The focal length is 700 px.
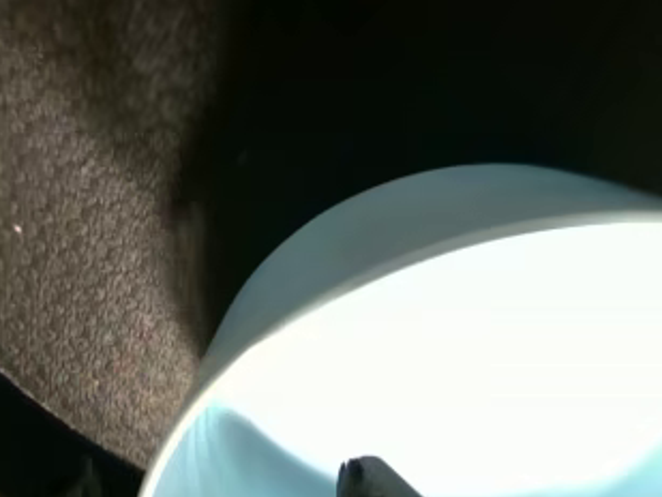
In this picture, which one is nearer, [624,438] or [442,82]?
[442,82]

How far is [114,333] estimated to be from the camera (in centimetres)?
13.7

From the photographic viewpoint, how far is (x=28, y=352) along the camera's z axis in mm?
137

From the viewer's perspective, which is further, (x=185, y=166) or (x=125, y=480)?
(x=125, y=480)

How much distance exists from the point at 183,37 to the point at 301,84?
0.021m

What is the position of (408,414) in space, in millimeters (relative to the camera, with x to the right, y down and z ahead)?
(16, 35, 152)

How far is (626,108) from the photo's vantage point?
0.129 meters

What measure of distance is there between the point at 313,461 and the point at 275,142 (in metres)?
0.075

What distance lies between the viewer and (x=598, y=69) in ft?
0.410

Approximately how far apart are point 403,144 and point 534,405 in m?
0.064

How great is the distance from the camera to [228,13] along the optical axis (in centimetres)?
11.2

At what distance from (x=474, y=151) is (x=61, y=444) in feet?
0.345

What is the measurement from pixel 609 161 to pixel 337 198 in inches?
1.93

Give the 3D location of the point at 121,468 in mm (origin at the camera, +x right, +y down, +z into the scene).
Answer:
(-48, 50, 153)

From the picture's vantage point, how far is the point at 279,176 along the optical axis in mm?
126

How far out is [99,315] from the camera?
0.135 m

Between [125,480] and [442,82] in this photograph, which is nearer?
[442,82]

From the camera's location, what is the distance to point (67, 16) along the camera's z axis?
0.108 metres

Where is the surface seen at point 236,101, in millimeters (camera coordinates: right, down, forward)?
(-16, -25, 119)

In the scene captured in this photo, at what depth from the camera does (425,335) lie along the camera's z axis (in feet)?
0.465

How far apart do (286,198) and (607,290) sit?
62 mm
